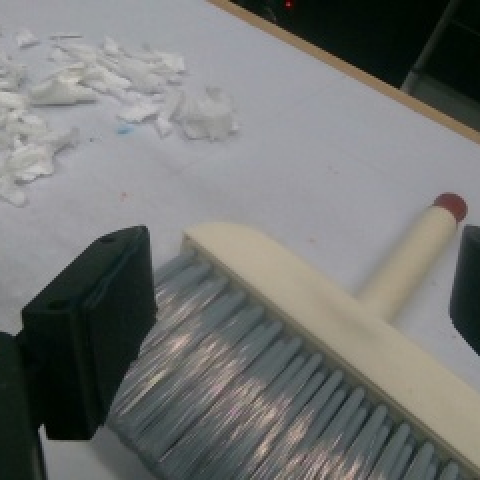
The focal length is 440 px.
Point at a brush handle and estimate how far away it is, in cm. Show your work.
Location: (393, 285)
Endpoints: (401, 243), (430, 267)
Size in the image = √((430 − 401)² + (267 − 243)²) = 38 px
Real size ≈ 2.1 cm
Distance from the camera = focal length × real size ÷ size in the image = 440 × 2.1 ÷ 38 = 24.3 cm
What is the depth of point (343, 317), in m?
0.184
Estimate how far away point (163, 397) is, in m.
0.147
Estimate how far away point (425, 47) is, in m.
1.526
